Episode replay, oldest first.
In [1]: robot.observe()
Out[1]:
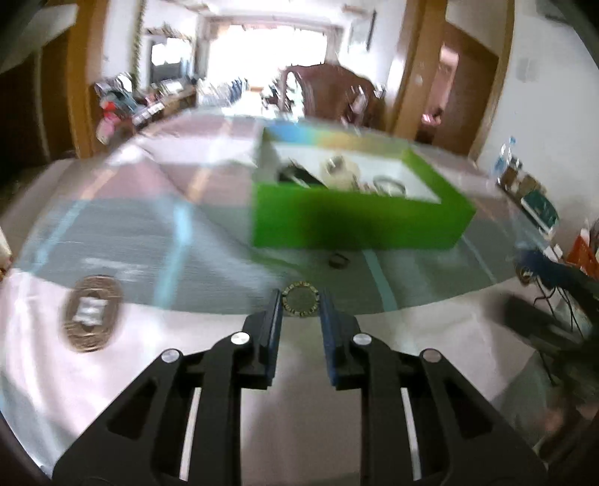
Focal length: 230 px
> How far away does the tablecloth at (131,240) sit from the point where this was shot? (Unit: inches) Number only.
7.9
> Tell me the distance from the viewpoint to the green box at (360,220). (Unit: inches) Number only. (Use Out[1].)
8.5
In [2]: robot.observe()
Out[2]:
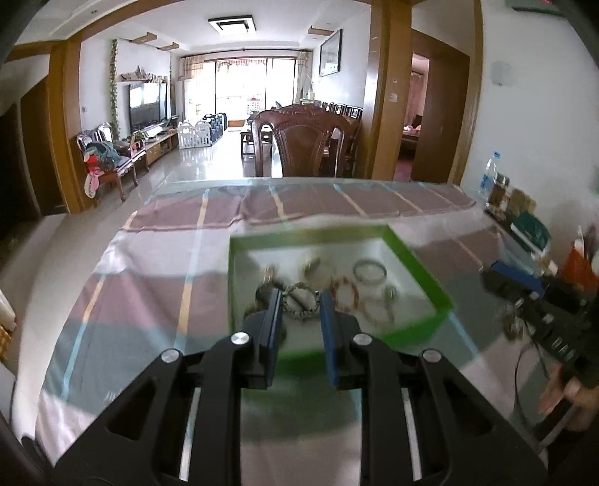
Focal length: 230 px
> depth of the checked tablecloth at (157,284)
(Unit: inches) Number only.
13.1
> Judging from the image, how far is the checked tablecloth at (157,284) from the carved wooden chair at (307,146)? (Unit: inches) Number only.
34.0
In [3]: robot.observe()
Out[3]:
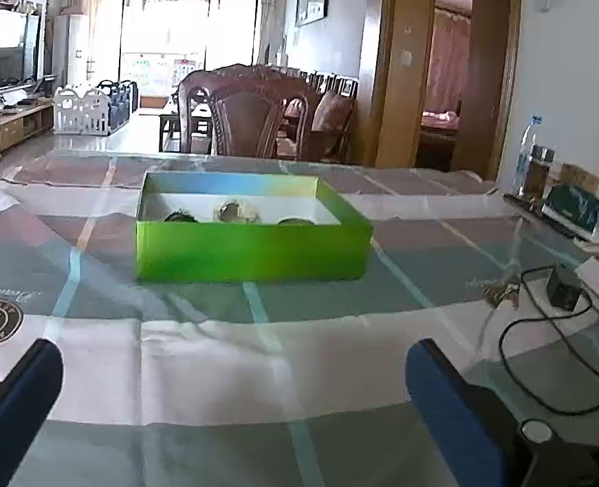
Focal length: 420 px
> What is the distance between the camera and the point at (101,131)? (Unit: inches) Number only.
178.3
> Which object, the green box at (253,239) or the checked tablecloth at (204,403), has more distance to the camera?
green box
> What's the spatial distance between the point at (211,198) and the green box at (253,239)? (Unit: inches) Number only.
7.8
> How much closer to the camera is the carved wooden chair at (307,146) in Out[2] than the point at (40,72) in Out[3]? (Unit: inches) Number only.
140.7
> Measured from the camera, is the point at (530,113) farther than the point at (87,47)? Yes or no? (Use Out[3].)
no
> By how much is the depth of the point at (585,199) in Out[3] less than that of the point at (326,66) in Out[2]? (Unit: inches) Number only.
109.4
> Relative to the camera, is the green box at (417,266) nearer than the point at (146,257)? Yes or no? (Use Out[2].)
yes
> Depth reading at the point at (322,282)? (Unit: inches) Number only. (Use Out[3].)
20.3
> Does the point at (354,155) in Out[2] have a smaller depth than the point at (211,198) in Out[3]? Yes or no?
no
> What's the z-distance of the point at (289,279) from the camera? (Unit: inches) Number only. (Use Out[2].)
14.0
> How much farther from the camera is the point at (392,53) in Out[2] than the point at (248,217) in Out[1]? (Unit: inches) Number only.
50.7
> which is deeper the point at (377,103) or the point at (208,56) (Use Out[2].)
point at (208,56)
